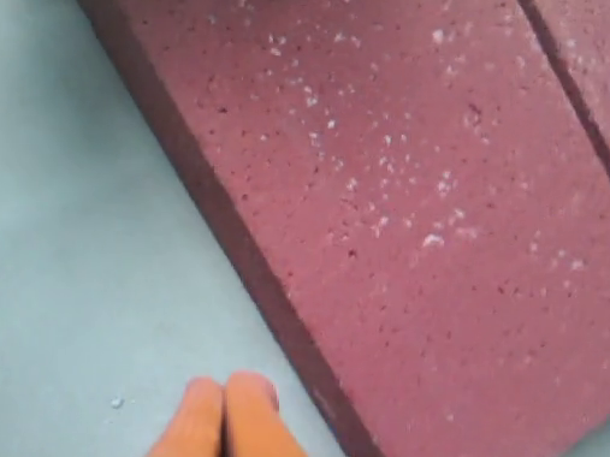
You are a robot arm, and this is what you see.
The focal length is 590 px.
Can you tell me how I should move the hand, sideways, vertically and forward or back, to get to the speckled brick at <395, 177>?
Right by 5.3 centimetres, up by 3.2 centimetres and forward by 8.3 centimetres

